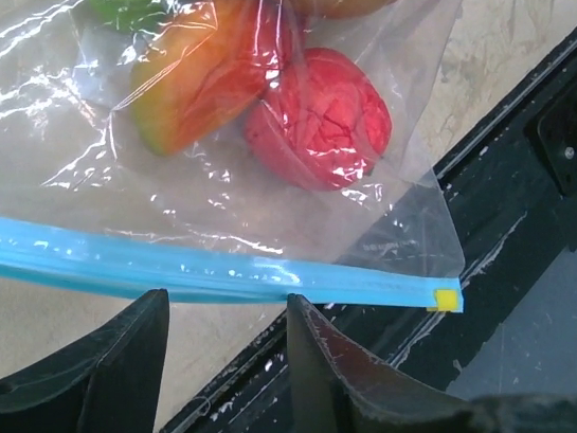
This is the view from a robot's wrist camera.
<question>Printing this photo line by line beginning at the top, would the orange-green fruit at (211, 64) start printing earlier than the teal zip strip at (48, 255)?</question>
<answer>yes</answer>
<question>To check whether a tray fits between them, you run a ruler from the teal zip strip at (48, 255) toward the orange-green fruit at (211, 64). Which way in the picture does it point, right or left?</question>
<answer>right</answer>
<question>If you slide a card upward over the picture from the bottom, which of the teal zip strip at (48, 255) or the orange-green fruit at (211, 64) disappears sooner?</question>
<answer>the teal zip strip</answer>
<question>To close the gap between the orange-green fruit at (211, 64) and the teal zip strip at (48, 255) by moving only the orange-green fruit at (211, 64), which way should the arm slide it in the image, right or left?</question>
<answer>left</answer>
